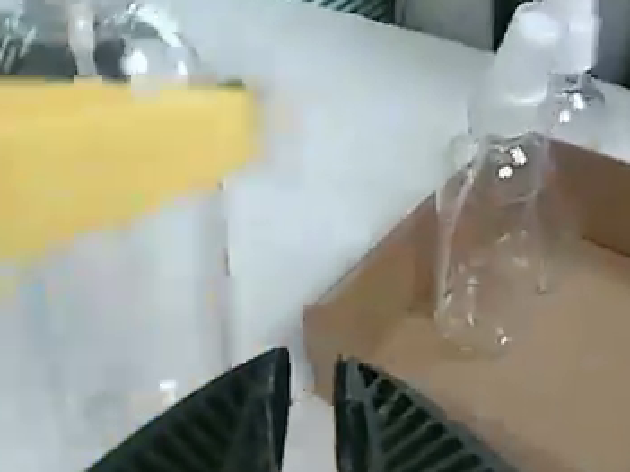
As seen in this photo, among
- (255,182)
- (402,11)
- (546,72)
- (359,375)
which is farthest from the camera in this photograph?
(402,11)

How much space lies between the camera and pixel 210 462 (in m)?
0.10

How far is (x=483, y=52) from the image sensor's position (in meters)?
0.56

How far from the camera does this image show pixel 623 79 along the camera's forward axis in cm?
50.9

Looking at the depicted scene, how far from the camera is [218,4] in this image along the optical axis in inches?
24.37

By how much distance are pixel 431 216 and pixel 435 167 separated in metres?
0.11

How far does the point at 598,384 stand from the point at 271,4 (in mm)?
400

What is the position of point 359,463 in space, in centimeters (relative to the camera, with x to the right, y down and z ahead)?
(0.7, 3.5, 12.5)

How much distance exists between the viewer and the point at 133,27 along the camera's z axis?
0.445 feet

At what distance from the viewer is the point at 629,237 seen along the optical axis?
37.8cm

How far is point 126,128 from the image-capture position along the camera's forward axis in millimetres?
119

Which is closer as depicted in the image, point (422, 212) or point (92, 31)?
point (92, 31)

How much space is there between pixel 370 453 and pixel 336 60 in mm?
461

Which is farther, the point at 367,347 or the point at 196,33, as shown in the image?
the point at 196,33

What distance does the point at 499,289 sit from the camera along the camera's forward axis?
36.9cm

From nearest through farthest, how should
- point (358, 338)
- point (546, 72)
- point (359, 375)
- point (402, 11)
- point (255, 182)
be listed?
1. point (359, 375)
2. point (546, 72)
3. point (358, 338)
4. point (255, 182)
5. point (402, 11)

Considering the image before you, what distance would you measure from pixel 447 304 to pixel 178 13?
0.35 meters

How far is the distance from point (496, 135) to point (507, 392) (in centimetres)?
11.3

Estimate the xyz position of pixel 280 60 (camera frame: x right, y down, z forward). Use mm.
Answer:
(-23, -119, 550)

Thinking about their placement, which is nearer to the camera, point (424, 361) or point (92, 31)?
point (92, 31)

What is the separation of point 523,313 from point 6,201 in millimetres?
287

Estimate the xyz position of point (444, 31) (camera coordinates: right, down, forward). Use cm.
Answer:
(9.0, -14.3, 56.3)

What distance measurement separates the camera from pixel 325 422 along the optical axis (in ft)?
1.05
